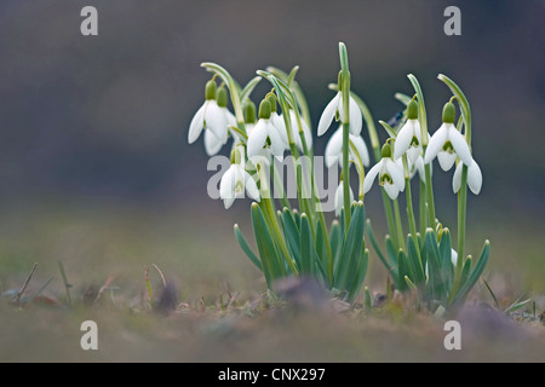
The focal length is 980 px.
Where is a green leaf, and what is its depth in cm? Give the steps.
Position in the image: (350, 248)
Edge pixels: (339, 288), (362, 203)
Apparent size = √((362 − 339)² + (288 − 203)²) = 88 px
Real size ≈ 3.9 cm
Depth = focal length × real size / apparent size = 980 × 3.9 / 88 = 43.4 cm
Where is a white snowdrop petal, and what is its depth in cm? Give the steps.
Position in the image: (328, 115)
Edge pixels: (319, 134), (339, 92)
Apparent size = √((339 − 319)² + (134 − 92)²) = 47 px
Real size ≈ 2.1 cm
Depth = focal length × real size / apparent size = 980 × 2.1 / 47 = 43.8 cm
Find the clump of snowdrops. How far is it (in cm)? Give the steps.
Position in the image: (346, 148)
Edge pixels: (199, 111), (487, 256)
Apparent size = √((487 − 199)² + (256 − 111)²) = 322 px
Real size ≈ 14.5 cm
Depth = focal length × real size / apparent size = 980 × 14.5 / 322 = 44.1 cm
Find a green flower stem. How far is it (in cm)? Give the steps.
Position in the image: (464, 175)
Edge pixels: (447, 76), (457, 289)
Apparent size = √((457 − 447)² + (289 − 76)²) = 213 px
Real size ≈ 9.2 cm
Depth = focal length × real size / apparent size = 980 × 9.2 / 213 = 42.3 cm
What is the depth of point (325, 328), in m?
0.378
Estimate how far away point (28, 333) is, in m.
0.375
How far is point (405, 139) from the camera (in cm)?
42.7
